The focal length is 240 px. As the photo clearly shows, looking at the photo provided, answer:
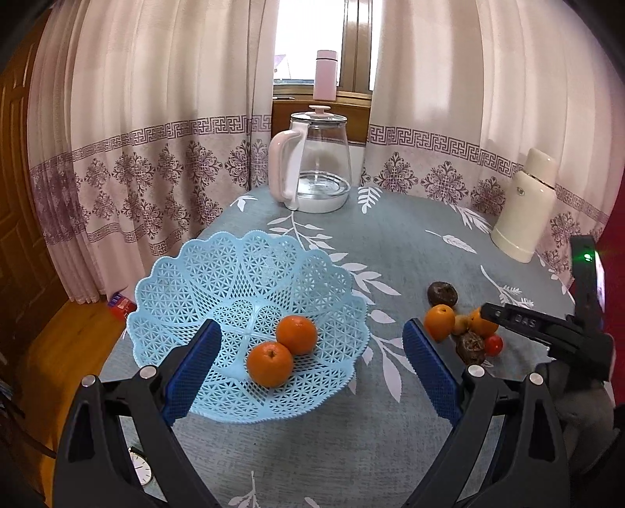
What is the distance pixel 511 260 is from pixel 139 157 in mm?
1014

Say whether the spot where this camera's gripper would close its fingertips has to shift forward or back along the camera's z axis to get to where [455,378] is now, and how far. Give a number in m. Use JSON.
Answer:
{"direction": "back", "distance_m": 0.066}

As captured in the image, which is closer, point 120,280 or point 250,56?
point 250,56

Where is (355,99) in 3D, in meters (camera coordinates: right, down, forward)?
(0.135, -0.468, 0.603)

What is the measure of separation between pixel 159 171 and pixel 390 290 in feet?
2.44

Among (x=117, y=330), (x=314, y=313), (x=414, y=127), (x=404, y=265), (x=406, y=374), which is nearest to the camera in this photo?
(x=406, y=374)

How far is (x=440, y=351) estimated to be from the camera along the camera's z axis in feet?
0.26

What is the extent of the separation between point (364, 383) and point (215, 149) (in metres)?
0.65

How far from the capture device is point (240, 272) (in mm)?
277

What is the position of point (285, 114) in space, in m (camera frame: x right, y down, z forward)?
(-0.068, -0.392, 0.583)

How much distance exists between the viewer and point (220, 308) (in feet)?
0.82

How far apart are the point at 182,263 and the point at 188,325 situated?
0.07 metres

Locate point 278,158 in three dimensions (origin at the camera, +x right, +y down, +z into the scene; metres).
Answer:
(-0.053, -0.161, 0.372)

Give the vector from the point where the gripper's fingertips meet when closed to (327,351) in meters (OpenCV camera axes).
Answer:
(0.016, 0.052, 0.078)

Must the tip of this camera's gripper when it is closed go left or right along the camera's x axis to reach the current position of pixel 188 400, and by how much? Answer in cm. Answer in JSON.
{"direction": "left", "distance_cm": 4.6}

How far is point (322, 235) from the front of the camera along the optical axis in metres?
0.39

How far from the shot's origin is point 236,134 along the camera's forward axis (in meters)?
0.56

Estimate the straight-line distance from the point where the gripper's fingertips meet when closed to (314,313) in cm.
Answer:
12.3

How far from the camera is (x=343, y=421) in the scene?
16.4 cm

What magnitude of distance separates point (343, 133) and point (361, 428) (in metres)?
0.46

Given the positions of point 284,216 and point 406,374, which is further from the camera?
point 284,216

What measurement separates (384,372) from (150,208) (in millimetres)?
796

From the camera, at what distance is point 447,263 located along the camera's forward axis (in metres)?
0.35

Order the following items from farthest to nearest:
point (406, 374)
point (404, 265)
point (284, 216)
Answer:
point (284, 216) → point (404, 265) → point (406, 374)

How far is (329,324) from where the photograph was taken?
23.1 cm

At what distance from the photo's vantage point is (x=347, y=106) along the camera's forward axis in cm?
54.9

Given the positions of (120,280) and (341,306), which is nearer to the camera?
(341,306)
